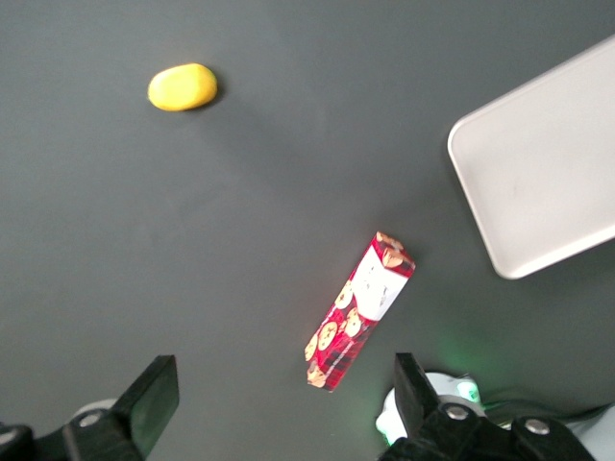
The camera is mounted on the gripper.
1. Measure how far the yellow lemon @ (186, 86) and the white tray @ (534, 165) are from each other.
47.9 cm
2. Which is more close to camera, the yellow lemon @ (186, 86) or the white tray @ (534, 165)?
the yellow lemon
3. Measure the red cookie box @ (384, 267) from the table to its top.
9.1 cm
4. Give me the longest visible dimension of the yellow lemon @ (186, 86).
8.1 cm
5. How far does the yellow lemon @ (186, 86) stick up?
4.3 cm
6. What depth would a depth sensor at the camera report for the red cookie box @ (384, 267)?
48.8 cm
